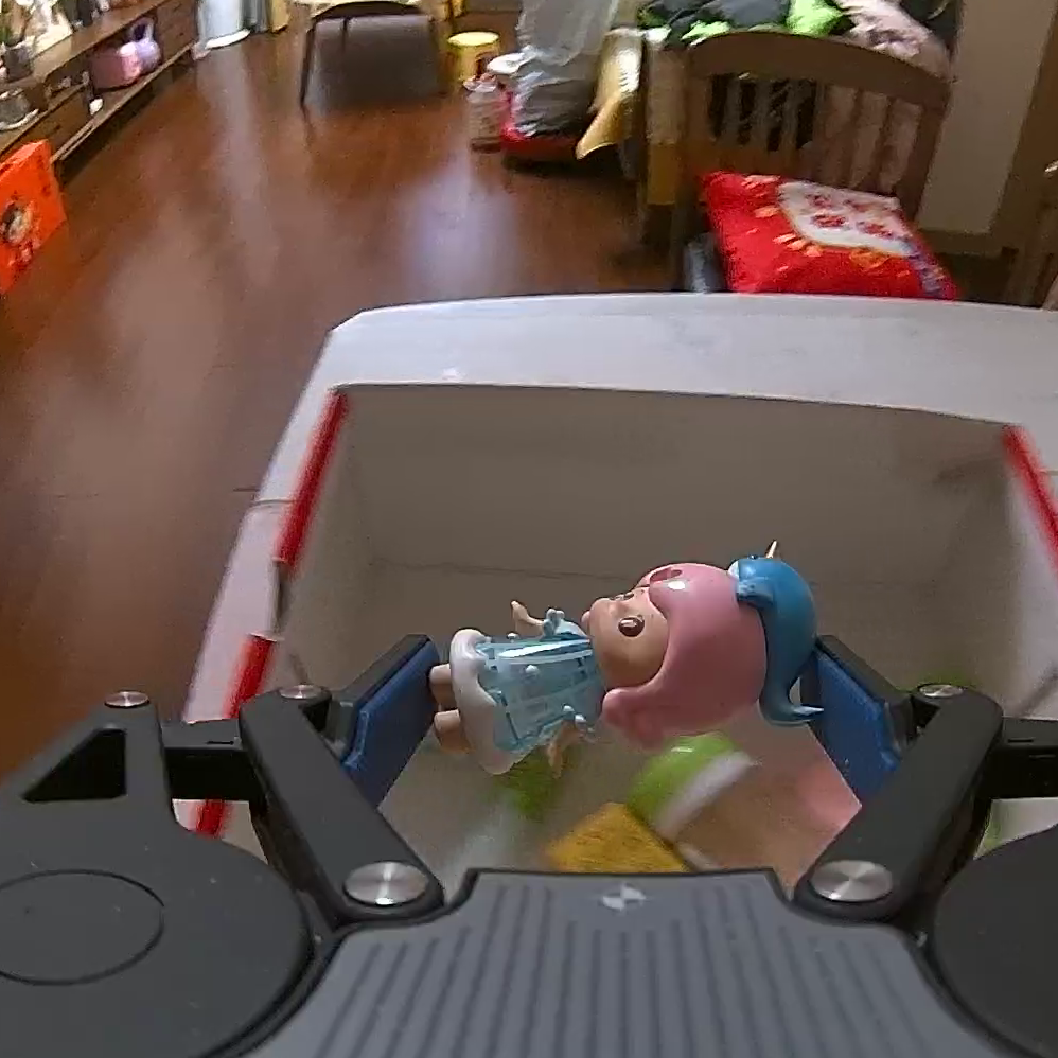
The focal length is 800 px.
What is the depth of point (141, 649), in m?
1.093
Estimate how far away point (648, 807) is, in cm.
25.1
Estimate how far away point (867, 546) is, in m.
0.350
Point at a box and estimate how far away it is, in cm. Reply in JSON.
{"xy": [13, 214], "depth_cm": 175.5}
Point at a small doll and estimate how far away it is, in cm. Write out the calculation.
Pixel: (660, 659)
Edge pixels: (433, 693), (814, 630)
Apparent span = √((814 - 433)² + (693 - 630)²) = 386 px
Physical span ≈ 6.7 cm
Distance = focal length × physical span / apparent span = 800 × 6.7 / 386 = 13.9 cm
